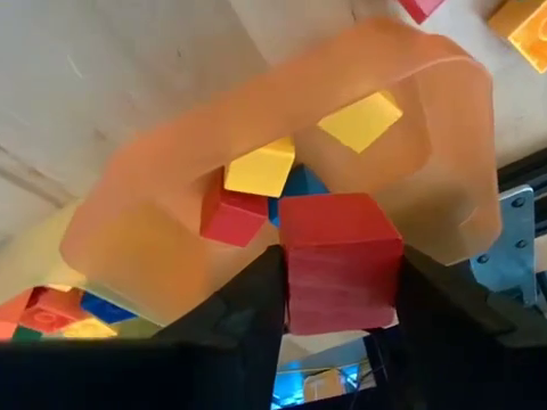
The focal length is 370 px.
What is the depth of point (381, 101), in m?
0.169
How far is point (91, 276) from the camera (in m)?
0.178
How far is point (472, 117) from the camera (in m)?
0.159
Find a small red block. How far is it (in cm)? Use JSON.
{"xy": [337, 242], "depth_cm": 9.3}
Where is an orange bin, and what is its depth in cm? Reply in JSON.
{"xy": [247, 108], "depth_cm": 16.9}
